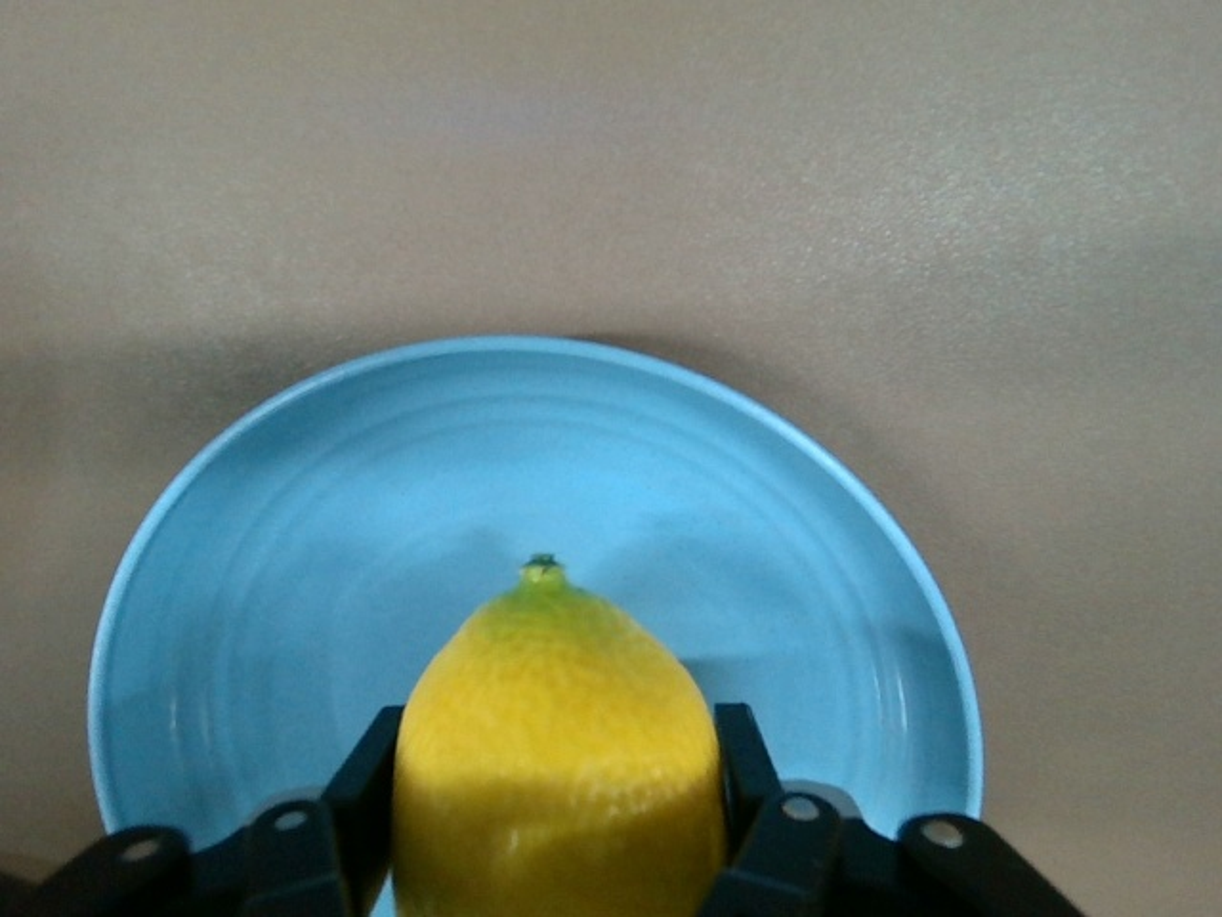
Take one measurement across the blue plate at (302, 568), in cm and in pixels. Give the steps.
True size ≈ 17.3 cm
Opposite edges: (109, 594), (932, 580)
Apparent size = √((932 − 109)² + (594 − 580)²) = 823 px
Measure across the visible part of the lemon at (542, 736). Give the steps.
True size ≈ 5.4 cm
Opposite edges: (400, 736), (715, 736)
Apparent size = 715 − 400 = 315 px
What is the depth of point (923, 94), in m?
0.154
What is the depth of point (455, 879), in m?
0.106
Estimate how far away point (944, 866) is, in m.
0.097
